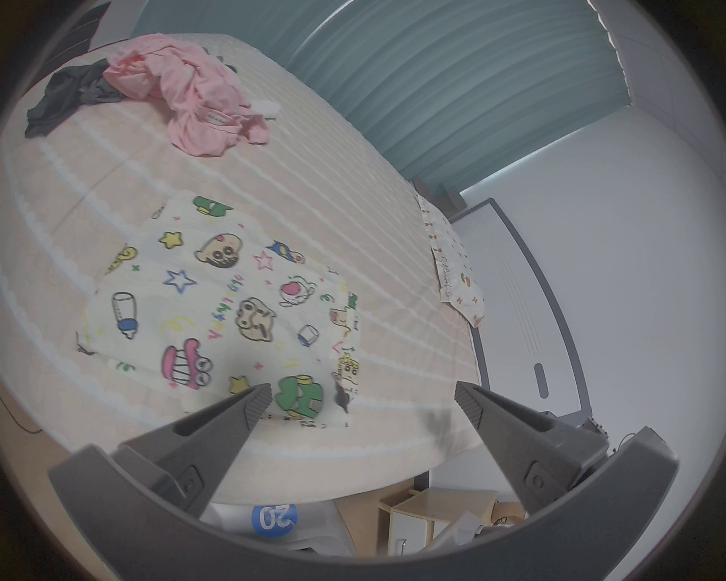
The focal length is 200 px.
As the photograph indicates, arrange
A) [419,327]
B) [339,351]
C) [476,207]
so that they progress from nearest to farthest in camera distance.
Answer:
[339,351], [419,327], [476,207]

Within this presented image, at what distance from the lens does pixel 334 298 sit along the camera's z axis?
0.291 metres

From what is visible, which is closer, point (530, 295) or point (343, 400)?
point (343, 400)

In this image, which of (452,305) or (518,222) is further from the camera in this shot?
(518,222)

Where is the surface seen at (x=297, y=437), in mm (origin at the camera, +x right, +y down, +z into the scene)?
(-76, 172, 191)

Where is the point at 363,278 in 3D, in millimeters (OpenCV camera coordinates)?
(1, -27, 410)

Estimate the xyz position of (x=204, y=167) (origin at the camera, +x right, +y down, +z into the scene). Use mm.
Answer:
(-246, -192, 221)

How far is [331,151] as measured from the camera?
22.11 inches

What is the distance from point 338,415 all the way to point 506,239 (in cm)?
132.6

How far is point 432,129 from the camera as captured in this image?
3.706 feet

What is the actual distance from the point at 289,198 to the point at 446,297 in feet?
2.064

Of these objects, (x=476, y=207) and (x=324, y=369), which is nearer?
(x=324, y=369)

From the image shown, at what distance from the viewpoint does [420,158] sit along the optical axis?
134.3 centimetres

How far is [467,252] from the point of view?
1195 mm

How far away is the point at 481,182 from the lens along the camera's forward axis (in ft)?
4.566

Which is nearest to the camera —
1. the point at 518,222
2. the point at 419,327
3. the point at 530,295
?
the point at 419,327

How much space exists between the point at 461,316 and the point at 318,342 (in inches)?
32.85

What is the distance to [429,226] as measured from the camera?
0.982 meters

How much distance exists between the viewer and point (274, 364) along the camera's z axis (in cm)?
17.4

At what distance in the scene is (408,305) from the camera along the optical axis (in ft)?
1.686

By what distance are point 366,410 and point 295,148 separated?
0.597 meters

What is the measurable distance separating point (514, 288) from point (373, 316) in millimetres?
932

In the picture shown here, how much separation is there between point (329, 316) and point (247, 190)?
24.4 centimetres
